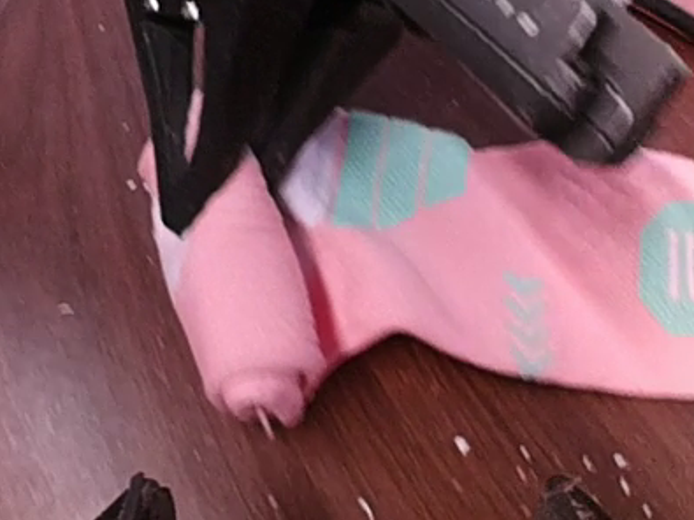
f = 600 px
1. Between saying the pink sock at (659, 276) is on the photo's right and saying it is on the photo's left, which is accurate, the second or the first?
the first
2. Would shifting the gripper to the left, as the camera sees it, shrink its sideways misalignment with the pink sock at (659, 276)?
no
